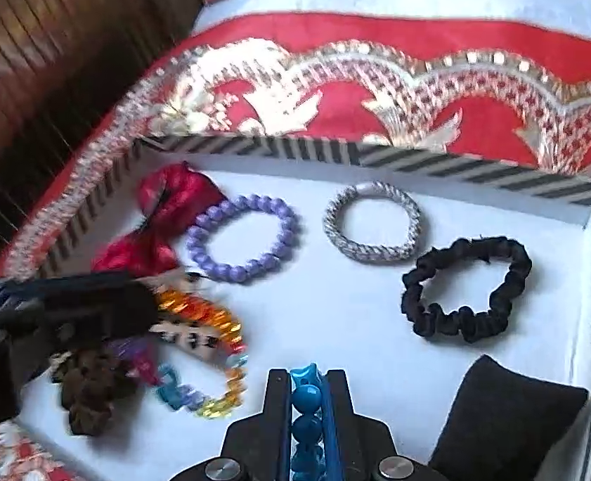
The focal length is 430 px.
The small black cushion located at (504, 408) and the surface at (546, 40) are 26 centimetres apart.
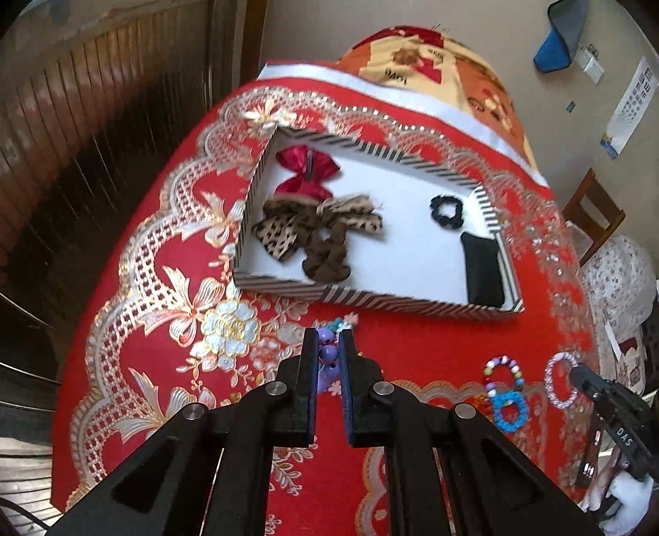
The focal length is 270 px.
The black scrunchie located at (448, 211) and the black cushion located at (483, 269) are 12 centimetres apart.
